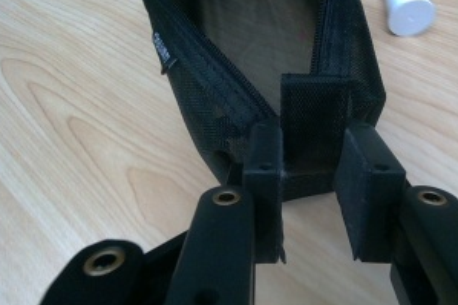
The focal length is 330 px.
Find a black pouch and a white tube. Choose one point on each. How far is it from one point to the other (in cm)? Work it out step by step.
Black pouch: pixel (262, 40), depth ≈ 21.6 cm
White tube: pixel (411, 8), depth ≈ 19.6 cm
Gap in the image plane ≈ 9.0 cm
Depth gap = 21.6 - 19.6 = 2.0 cm
Straight-line distance = √(gap in the image plane² + depth gap²) = √(9.0² + 2.0²) = 9.2 cm
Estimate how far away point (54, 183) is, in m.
0.174
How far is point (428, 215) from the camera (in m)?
0.067
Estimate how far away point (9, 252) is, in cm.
15.5
